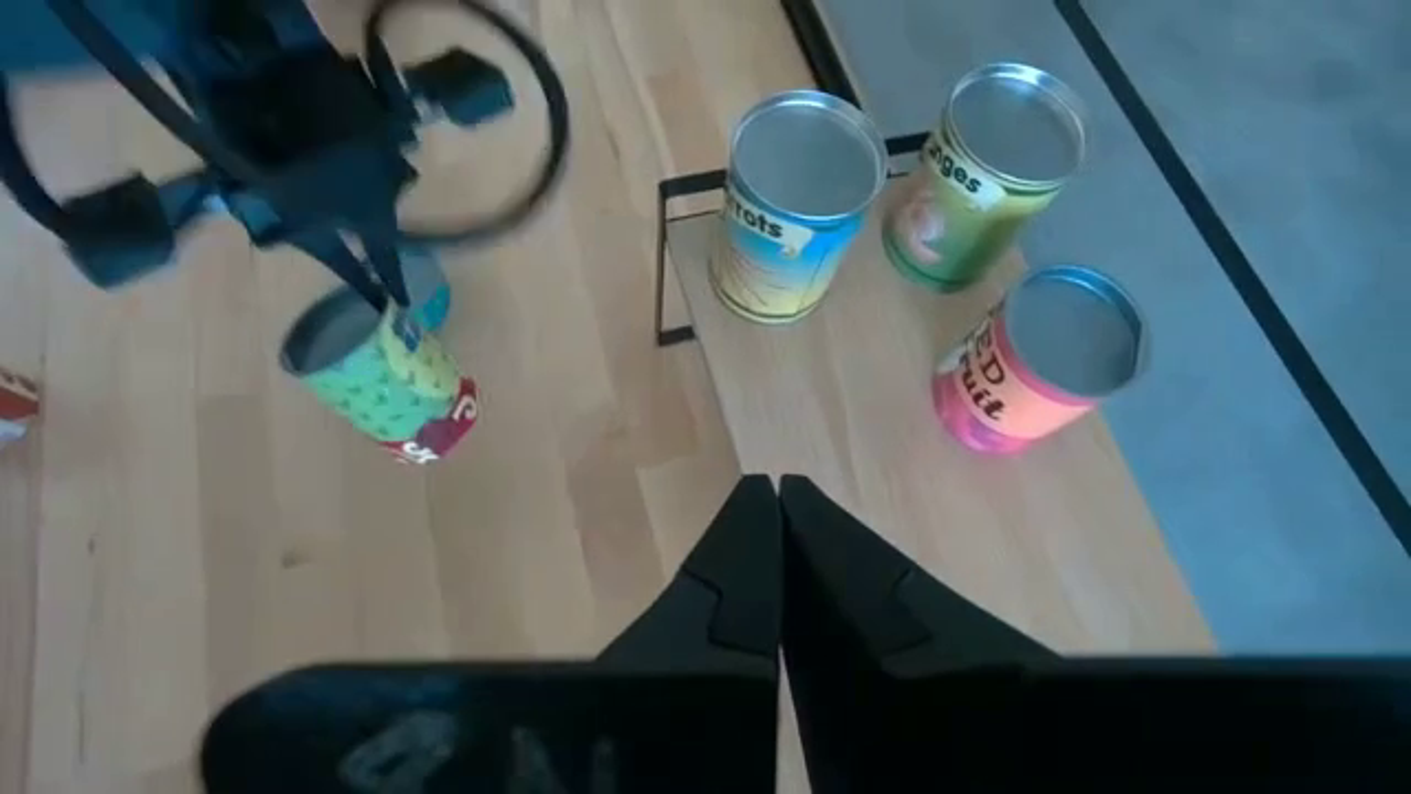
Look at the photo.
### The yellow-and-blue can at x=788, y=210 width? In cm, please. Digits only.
6.3

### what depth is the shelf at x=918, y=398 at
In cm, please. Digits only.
37.4

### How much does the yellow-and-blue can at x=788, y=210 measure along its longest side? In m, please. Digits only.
0.113

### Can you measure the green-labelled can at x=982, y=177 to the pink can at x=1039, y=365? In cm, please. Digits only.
8.8

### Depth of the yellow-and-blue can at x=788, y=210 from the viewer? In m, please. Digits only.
0.296

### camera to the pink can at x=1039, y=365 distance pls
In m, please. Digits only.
0.296

